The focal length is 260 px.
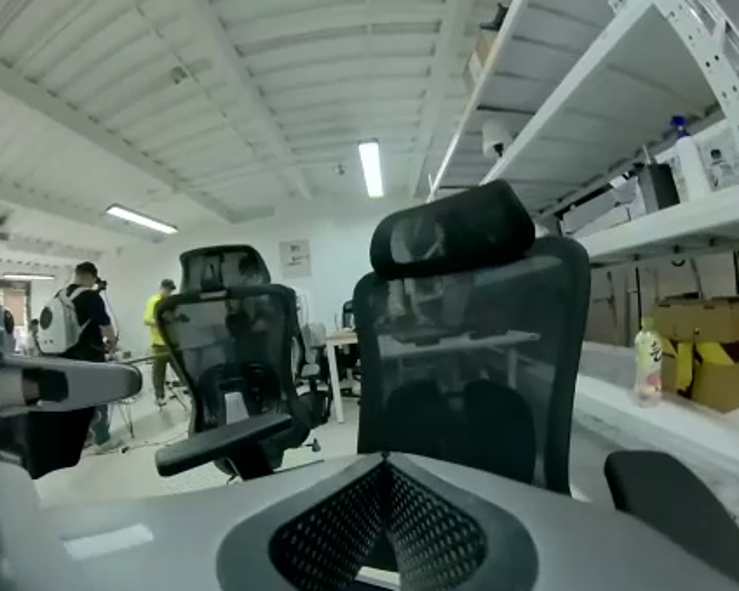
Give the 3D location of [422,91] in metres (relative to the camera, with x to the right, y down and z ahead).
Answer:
(0.443, -1.843, 2.064)

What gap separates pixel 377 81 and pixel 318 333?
7.522 ft

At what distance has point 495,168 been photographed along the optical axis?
0.95 metres

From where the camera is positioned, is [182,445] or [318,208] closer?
[182,445]

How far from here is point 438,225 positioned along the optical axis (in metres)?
0.55

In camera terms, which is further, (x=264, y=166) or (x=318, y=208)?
(x=318, y=208)

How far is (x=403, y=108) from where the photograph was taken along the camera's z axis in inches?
90.42

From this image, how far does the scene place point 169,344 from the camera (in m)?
0.80

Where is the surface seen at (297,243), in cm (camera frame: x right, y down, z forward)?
(-105.8, -77.3, 382.2)

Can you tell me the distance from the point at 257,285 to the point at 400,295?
0.51 m

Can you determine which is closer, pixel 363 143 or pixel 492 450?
pixel 492 450

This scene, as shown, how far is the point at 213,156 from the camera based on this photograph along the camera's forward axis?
2.57 m

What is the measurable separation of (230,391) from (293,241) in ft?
10.73

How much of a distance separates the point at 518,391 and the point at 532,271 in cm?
21.5

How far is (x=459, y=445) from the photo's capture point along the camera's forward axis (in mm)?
422

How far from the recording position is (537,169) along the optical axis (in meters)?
0.92

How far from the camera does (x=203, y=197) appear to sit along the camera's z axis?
322.3 centimetres

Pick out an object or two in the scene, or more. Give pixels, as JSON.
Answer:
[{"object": "bottle", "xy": [647, 360]}, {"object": "yellow-and-black box", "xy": [717, 349]}]
